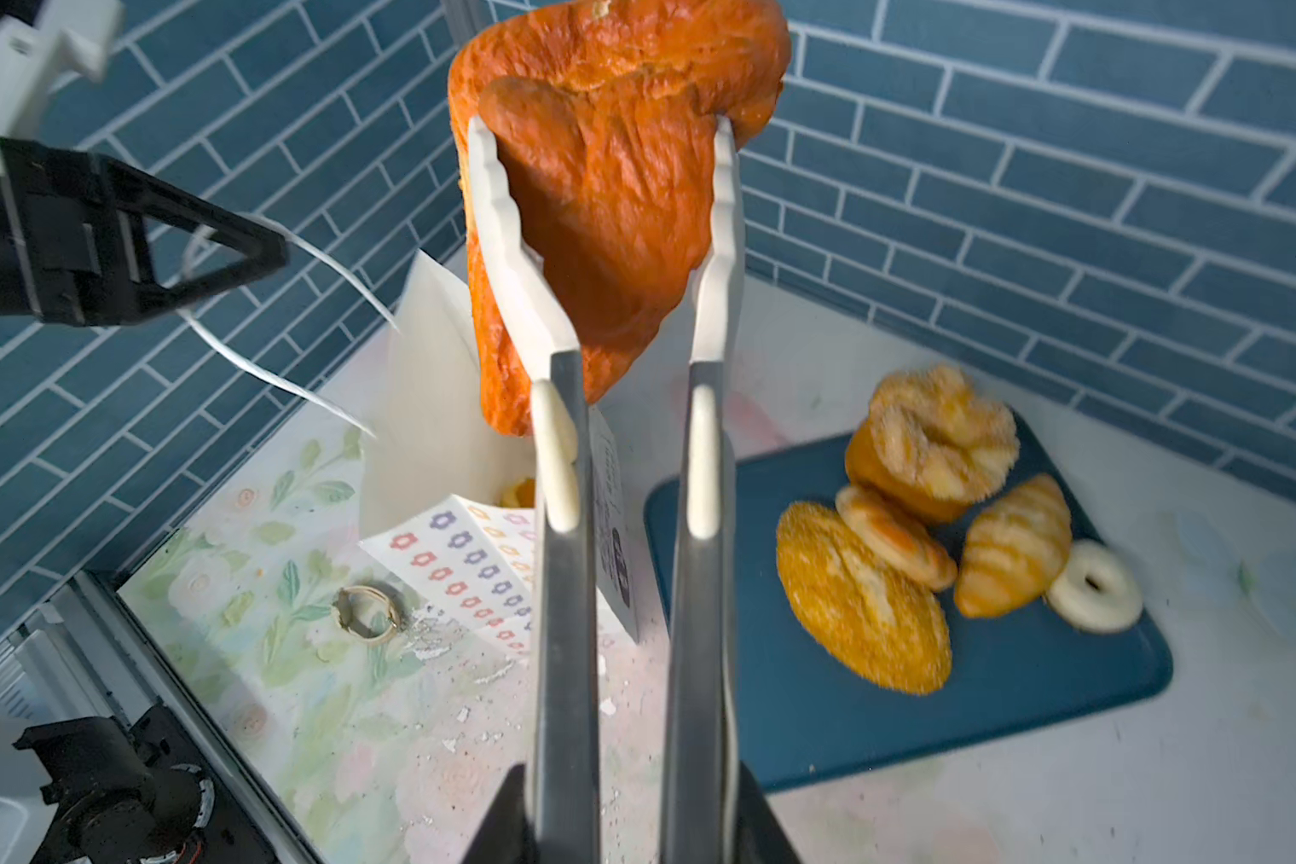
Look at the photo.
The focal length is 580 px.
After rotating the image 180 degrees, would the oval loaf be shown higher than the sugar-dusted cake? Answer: yes
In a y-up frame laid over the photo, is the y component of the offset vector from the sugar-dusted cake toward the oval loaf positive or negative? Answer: negative
